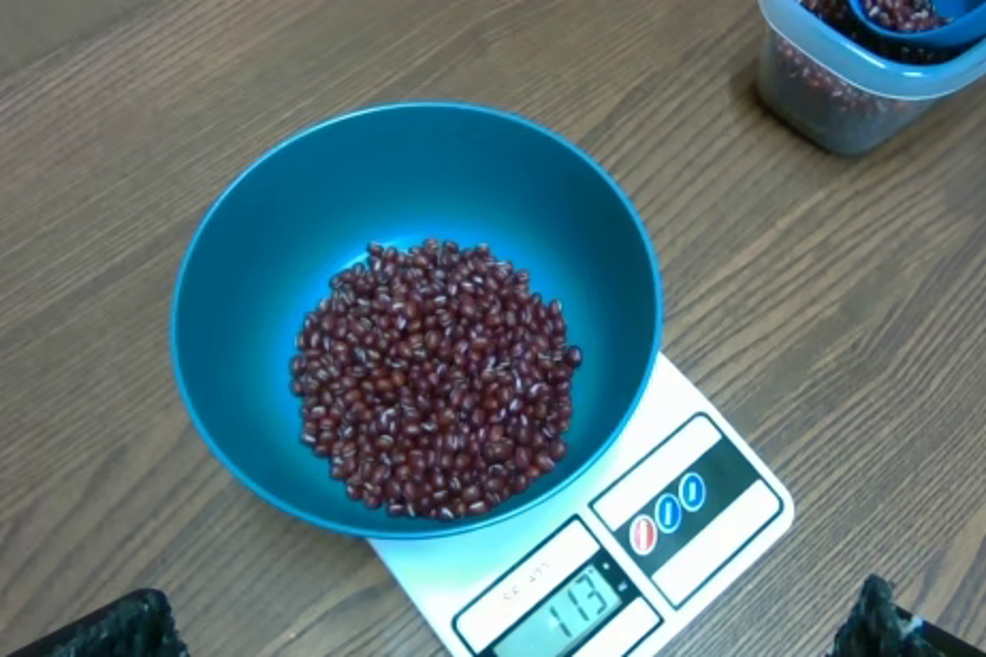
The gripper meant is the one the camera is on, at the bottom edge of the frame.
the teal bowl near (400, 173) position wrt fingertips (cm; count right and down and forward as positive): (-5, -2, +23)
distance camera to the white scale near (555, 594) (cm): 28
